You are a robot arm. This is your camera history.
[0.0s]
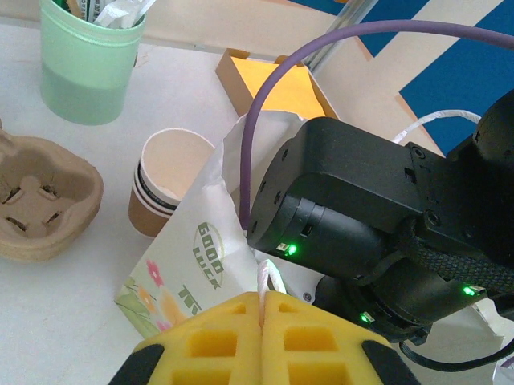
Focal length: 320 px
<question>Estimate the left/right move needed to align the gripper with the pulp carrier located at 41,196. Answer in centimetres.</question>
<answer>Left by 22.7 centimetres.</answer>
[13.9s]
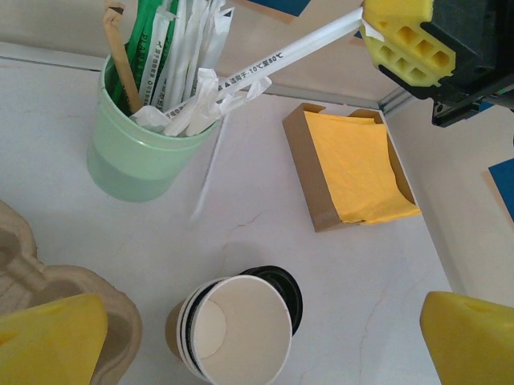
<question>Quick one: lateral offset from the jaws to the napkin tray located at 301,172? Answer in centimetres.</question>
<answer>Right by 6.8 centimetres.</answer>
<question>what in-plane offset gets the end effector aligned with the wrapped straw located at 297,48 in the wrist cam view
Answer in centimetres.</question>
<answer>Right by 2.3 centimetres, up by 6.8 centimetres.</answer>
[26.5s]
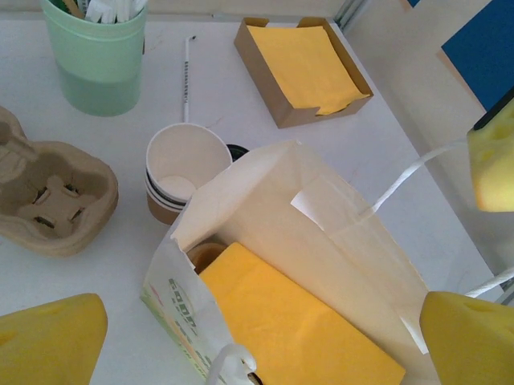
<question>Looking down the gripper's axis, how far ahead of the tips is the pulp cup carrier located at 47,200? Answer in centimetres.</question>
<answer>23.4 centimetres.</answer>
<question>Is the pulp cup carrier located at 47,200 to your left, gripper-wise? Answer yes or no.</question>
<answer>Yes.</answer>
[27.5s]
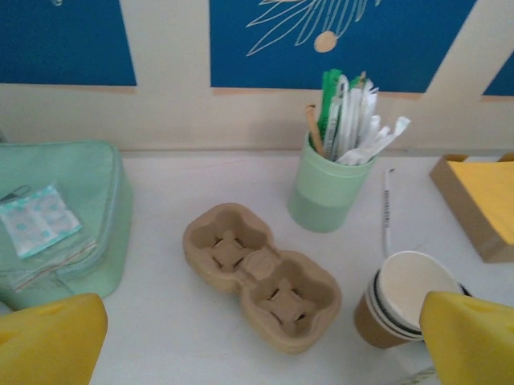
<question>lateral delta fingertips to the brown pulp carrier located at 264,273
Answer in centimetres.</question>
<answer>Right by 0.5 centimetres.</answer>
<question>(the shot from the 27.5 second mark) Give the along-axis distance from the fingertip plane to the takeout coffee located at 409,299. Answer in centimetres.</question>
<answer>23.5 centimetres.</answer>
